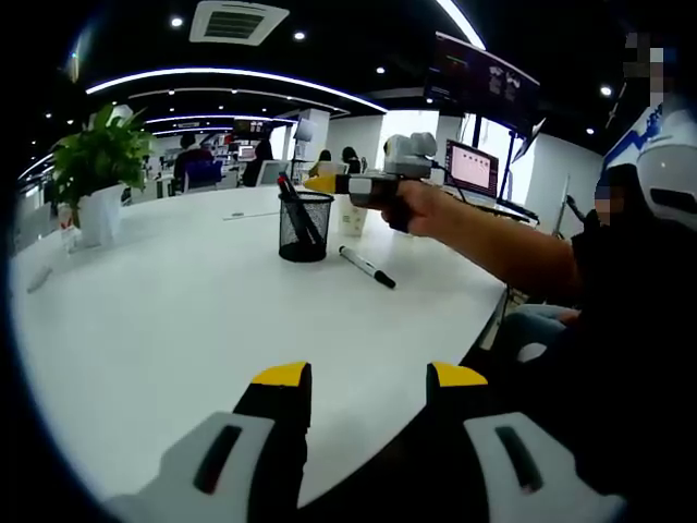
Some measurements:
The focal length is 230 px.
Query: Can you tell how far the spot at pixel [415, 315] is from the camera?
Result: About 265 mm
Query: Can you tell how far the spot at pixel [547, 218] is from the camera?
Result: About 3161 mm
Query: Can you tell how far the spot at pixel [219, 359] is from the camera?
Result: About 157 mm
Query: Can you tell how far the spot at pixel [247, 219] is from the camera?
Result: About 526 mm
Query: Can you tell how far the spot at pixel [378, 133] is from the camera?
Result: About 5215 mm
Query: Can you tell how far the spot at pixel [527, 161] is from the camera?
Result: About 3187 mm
